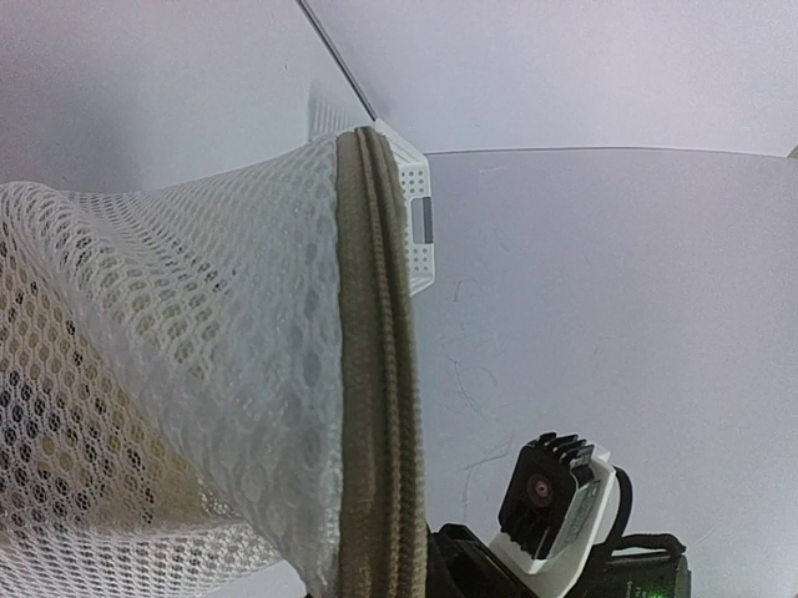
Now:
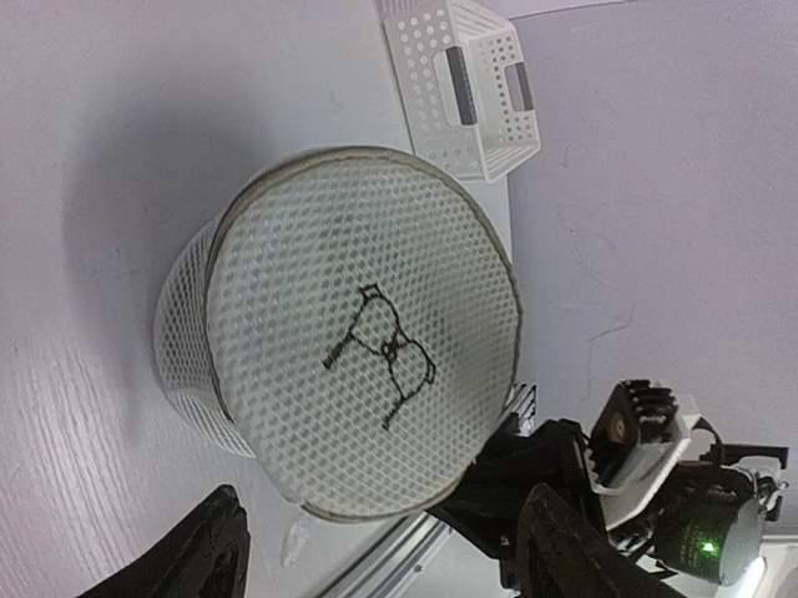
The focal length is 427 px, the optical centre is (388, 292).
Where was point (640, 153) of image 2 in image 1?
[529, 292]
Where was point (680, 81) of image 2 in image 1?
[574, 226]
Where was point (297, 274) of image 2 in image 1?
moved
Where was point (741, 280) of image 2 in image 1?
[620, 410]
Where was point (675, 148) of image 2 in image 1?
[563, 289]
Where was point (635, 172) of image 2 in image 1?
[522, 309]
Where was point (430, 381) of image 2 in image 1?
moved
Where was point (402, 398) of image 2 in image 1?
moved
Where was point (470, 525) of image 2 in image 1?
moved
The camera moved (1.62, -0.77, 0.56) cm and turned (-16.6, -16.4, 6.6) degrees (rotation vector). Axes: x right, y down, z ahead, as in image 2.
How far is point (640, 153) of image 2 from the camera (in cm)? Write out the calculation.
Same point in image 1: (529, 292)
Lens distortion: too large to triangulate
Depth ≈ 64.1 cm
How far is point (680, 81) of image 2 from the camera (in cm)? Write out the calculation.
Same point in image 1: (574, 226)
Lens distortion: too large to triangulate
Depth ≈ 57.6 cm
